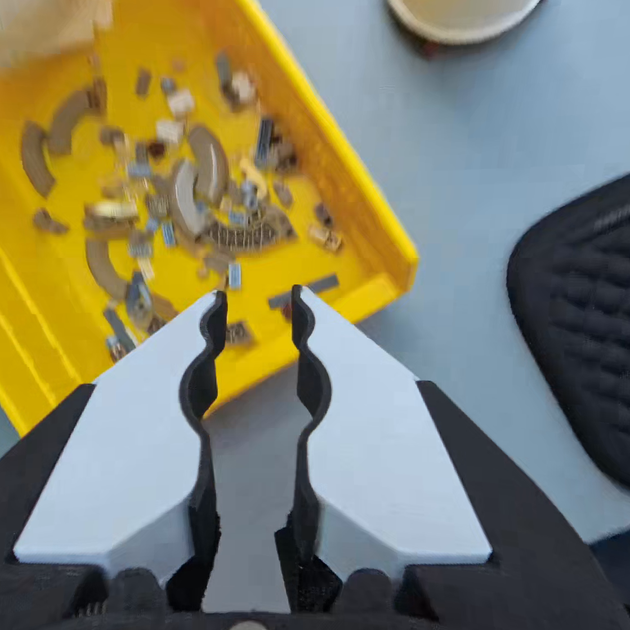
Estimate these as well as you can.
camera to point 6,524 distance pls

61 millimetres from the camera.

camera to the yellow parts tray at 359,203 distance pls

217 millimetres from the camera.

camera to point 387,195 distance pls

297 millimetres from the camera.

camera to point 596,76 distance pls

283 millimetres from the camera.

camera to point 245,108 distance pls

297 millimetres from the camera.

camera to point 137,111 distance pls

303 millimetres from the camera.

